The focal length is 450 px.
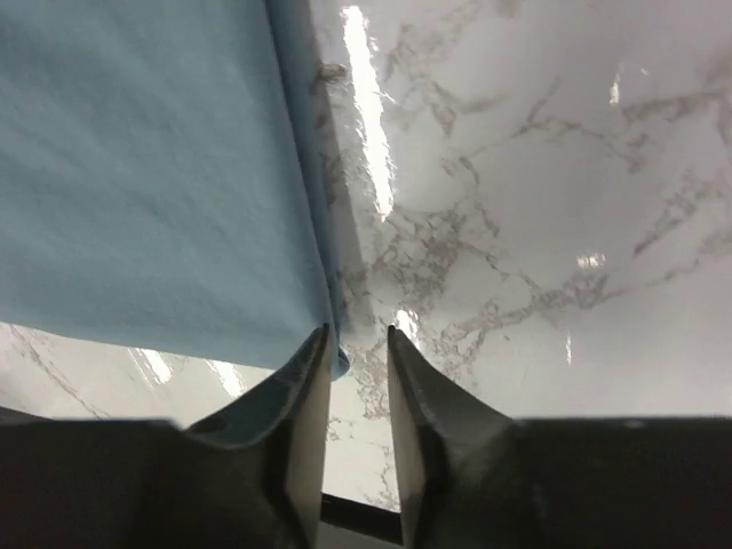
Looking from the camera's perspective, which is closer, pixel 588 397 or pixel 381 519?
pixel 588 397

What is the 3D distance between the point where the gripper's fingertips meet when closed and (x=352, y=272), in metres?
0.025

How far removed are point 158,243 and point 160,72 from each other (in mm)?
64

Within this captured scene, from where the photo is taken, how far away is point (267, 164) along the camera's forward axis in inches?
5.35

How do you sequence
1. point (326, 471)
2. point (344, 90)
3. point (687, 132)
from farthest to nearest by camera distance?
point (326, 471) > point (344, 90) > point (687, 132)

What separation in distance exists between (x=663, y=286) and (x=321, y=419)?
0.102 meters

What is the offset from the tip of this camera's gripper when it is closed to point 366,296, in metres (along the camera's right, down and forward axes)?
(0.003, -0.013, 0.016)

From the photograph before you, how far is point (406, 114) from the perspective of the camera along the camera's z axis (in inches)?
4.82

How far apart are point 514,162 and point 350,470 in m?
0.189

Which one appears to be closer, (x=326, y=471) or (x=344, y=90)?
(x=344, y=90)

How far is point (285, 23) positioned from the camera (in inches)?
4.68

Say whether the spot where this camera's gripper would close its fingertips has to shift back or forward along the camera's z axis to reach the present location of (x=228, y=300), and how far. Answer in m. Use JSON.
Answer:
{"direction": "forward", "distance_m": 0.024}

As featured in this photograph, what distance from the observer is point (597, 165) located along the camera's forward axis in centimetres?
11.3

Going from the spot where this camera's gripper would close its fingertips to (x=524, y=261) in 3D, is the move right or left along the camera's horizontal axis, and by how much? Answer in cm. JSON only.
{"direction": "right", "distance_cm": 5.1}

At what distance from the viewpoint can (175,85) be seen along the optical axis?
0.431 feet

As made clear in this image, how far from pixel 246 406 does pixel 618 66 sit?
0.108 metres

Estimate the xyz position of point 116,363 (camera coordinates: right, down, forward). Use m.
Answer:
(-0.148, 0.052, 0.265)

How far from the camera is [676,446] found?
32 mm

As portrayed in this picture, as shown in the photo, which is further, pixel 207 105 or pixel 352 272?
pixel 352 272

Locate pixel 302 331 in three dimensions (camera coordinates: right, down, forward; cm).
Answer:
(-2.3, 2.1, 17.0)

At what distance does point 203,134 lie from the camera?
0.452ft

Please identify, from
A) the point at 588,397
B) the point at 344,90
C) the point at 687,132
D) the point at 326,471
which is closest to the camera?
the point at 687,132

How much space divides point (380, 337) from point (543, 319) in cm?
6.1

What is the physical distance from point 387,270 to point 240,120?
0.219 feet

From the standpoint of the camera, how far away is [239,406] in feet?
0.275

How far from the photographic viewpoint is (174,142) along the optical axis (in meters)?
0.143

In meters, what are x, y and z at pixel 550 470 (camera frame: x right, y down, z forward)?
(0.013, 0.014, 0.032)
